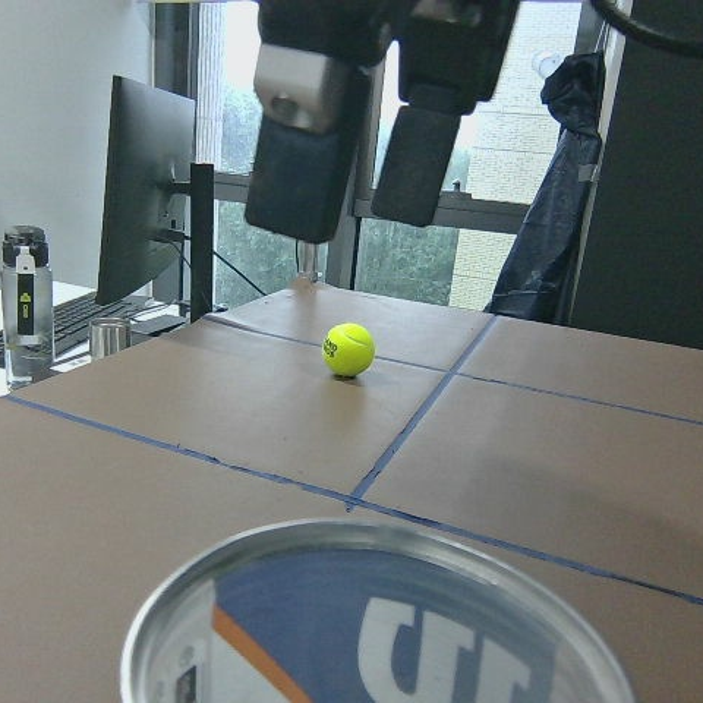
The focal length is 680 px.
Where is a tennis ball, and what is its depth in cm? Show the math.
Position in the image: (347, 344)
Endpoints: (336, 325), (359, 372)
Size in the image = √((359 - 336)² + (372 - 325)²) = 52 px
True size ≈ 6.7 cm
Depth = focal length · true size / size in the image = 680 · 6.7 / 52 = 87.6 cm
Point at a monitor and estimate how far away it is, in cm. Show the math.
Position in the image: (153, 120)
Endpoints: (140, 287), (154, 88)
Size in the image = √((154 - 140)² + (287 - 88)²) = 199 px
True size ≈ 31.3 cm
Depth = focal length · true size / size in the image = 680 · 31.3 / 199 = 107.0 cm
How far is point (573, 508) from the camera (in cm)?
59.1
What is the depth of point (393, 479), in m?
0.618
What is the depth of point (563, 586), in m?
0.482
